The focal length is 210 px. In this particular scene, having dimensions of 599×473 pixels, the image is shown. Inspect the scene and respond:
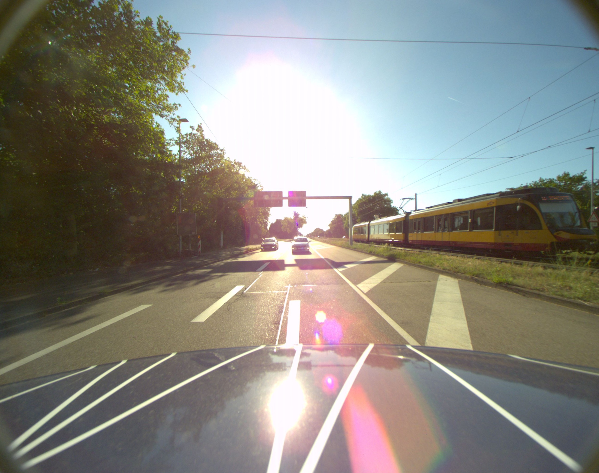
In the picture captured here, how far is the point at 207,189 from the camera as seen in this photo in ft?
59.8

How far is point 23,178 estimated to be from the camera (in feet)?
23.5

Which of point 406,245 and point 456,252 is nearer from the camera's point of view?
point 456,252

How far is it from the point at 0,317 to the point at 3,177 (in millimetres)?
4915

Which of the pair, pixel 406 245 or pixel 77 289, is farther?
pixel 406 245

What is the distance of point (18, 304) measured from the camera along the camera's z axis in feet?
17.3

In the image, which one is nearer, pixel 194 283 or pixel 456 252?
pixel 194 283

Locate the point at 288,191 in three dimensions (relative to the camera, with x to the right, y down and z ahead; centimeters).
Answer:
(-154, -585, 2623)

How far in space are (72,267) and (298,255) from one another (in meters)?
13.0

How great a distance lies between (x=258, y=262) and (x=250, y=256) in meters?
4.81

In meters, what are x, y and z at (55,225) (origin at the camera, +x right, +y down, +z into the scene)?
(-9.97, -0.53, 8.54)

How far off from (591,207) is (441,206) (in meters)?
7.87

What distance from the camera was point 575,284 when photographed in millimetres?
5297

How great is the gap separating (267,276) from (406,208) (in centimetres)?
2135

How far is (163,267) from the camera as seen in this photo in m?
11.3

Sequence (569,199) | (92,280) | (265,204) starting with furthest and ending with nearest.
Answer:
(265,204) > (569,199) > (92,280)

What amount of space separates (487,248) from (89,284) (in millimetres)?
18930

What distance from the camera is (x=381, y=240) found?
92.8ft

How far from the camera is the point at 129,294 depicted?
6714mm

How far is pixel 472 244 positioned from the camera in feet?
43.5

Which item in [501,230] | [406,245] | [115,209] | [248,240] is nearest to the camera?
[501,230]

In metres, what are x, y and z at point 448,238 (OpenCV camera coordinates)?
(10.84, -0.03, 15.44)

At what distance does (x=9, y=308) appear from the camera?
5057mm
